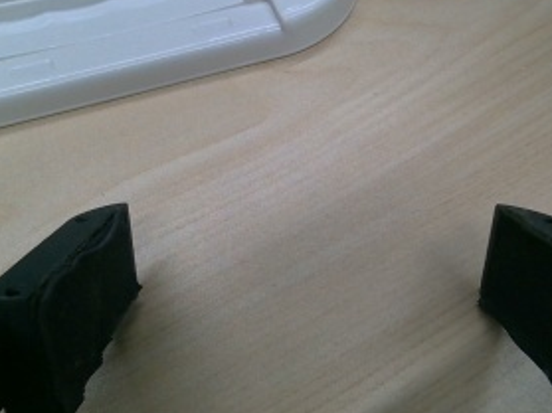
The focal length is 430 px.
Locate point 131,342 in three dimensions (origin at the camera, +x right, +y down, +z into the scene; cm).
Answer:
(-3.3, 3.1, 9.7)

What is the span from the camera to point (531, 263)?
0.256ft

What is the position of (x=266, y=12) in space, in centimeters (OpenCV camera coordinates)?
(-0.3, -6.0, 13.3)

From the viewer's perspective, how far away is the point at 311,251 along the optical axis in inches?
4.24

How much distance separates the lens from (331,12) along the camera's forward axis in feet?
0.448

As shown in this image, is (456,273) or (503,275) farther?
(456,273)

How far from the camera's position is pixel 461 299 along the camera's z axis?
0.102 m

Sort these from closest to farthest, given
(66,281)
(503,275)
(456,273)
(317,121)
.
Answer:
(66,281) < (503,275) < (456,273) < (317,121)

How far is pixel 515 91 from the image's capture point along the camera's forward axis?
0.435 feet

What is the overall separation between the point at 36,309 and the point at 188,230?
0.176ft

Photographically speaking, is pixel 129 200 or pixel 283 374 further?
pixel 129 200

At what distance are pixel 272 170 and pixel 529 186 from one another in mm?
70

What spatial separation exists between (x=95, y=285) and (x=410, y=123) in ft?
0.316

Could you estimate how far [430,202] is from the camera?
114 mm

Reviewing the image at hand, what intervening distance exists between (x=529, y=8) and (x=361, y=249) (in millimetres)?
113

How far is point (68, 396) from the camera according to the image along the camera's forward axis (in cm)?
6.3

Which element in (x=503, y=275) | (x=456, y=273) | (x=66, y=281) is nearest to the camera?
(x=66, y=281)

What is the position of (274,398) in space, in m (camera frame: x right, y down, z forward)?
(0.000, 0.041, 0.092)

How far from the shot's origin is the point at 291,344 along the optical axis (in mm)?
97

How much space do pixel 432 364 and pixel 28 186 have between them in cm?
11.2

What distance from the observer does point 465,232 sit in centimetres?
11.0

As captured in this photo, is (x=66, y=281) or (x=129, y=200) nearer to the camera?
(x=66, y=281)

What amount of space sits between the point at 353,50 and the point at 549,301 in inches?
3.82
